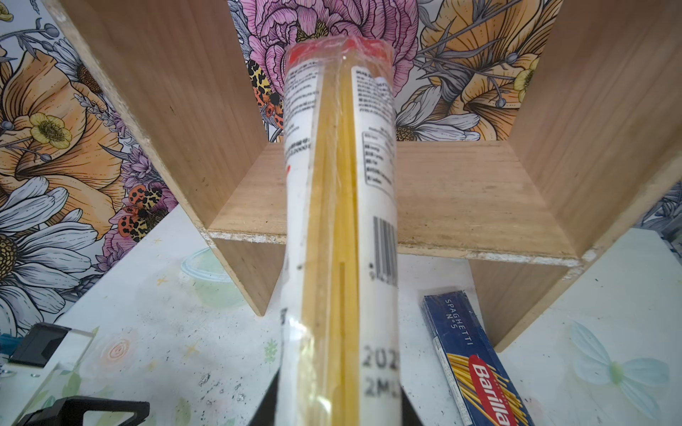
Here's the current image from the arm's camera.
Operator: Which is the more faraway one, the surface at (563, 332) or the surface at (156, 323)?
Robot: The surface at (156, 323)
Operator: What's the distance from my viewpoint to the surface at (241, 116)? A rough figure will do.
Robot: 335 millimetres
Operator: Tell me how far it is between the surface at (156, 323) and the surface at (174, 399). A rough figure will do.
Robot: 147 millimetres
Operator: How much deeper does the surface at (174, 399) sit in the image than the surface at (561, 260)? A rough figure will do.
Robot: 149 millimetres
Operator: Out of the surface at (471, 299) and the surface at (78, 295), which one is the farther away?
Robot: The surface at (78, 295)
